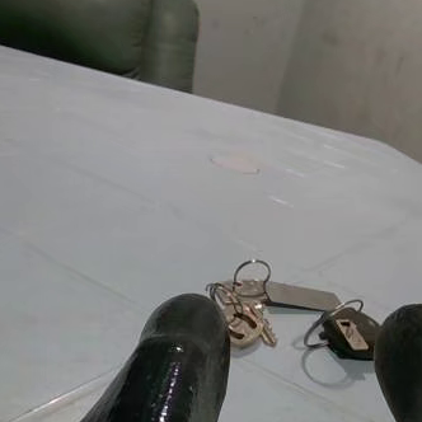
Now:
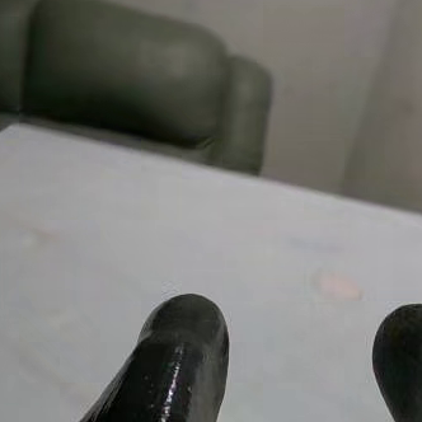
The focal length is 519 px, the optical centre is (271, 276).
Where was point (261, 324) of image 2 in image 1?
[153, 178]
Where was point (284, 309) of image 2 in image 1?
[178, 171]
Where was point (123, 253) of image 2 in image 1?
[19, 121]
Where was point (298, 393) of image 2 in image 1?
[179, 220]
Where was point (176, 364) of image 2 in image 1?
on the gripper
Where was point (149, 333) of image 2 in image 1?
on the gripper
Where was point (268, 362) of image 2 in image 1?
[155, 200]
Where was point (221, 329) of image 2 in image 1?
on the gripper
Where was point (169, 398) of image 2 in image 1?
on the gripper
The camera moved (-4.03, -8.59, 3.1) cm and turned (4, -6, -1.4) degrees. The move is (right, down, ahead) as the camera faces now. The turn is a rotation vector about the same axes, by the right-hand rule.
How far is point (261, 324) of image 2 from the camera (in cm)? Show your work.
Same point in image 1: (153, 178)
Lens distortion: small
With the camera's turn undone = (153, 178) rotated by (-4, 6, 1.4) degrees = (212, 214)
Shift in y = 214 − 324 = -110 px
Pixels from centre = 214 − 276 = -62 px
Depth = (focal length × move down − pixels from centre × move ahead) / shift = (519 × (-8.59) − (-62) × 3.1) / (-110) = (-4458.21 − (-192.2)) / (-110) = -4266.01 / (-110) = 38.8 cm
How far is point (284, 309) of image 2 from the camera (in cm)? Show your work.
Same point in image 1: (178, 171)
Lens distortion: small
With the camera's turn undone = (178, 171) rotated by (-4, 6, 1.4) degrees = (236, 208)
Shift in y = 208 − 309 = -101 px
Pixels from centre = 208 − 276 = -68 px
Depth = (focal length × move down − pixels from centre × move ahead) / shift = (519 × (-8.59) − (-68) × 3.1) / (-101) = (-4458.21 − (-210.8)) / (-101) = -4247.41 / (-101) = 42.1 cm
